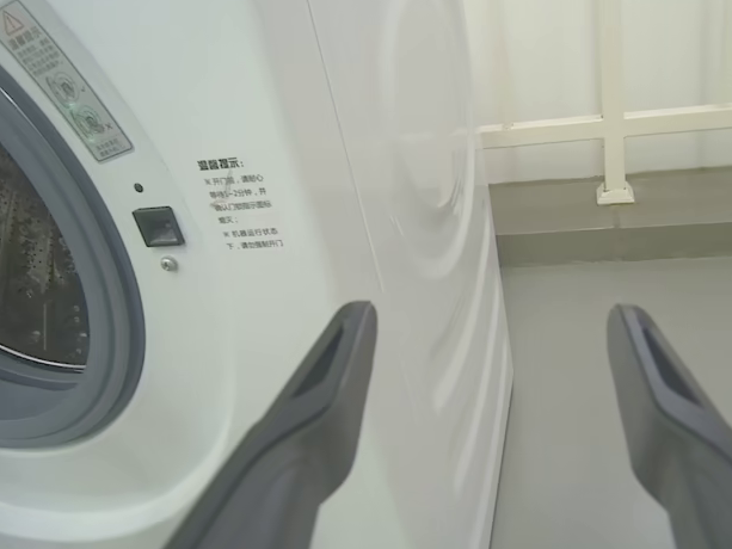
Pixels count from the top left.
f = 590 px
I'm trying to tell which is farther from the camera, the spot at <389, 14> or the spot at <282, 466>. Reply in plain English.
That would be the spot at <389, 14>.
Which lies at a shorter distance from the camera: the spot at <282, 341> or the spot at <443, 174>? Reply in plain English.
the spot at <282, 341>
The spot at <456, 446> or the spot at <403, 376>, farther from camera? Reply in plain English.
That would be the spot at <456, 446>.
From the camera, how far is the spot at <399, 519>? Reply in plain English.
Somewhere near 0.369 m.
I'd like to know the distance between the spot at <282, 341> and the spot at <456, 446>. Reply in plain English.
Somewhere around 0.244 m.
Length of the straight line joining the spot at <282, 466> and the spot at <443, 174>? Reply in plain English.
Somewhere around 0.421 m.
